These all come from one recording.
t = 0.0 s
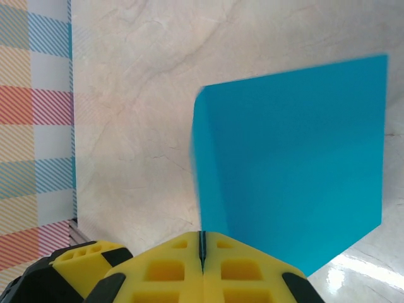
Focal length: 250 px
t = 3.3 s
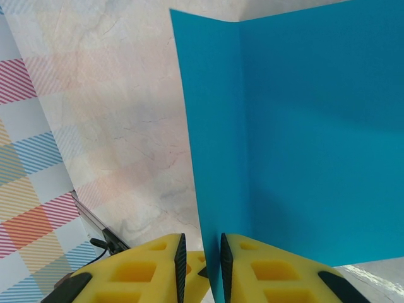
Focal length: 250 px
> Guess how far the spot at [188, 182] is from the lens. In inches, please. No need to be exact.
9 inches
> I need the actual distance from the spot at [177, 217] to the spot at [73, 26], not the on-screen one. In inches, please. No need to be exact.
10 inches
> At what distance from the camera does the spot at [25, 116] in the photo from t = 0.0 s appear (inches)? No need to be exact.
23 inches
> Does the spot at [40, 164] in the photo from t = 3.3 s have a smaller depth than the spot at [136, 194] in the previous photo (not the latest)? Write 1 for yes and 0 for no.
0
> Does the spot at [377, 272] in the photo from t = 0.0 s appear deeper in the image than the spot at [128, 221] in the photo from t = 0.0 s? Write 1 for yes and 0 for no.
0
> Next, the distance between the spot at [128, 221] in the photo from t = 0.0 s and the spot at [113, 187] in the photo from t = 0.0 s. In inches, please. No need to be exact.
3 inches
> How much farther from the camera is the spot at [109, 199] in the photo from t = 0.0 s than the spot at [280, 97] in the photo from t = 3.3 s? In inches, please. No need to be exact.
15 inches
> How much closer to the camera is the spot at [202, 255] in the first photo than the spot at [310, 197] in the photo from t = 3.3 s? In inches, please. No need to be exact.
3 inches
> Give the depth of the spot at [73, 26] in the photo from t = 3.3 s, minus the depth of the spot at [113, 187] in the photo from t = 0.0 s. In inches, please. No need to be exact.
-8 inches
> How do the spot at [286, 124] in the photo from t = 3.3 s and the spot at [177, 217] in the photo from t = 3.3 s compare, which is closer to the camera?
the spot at [286, 124] in the photo from t = 3.3 s
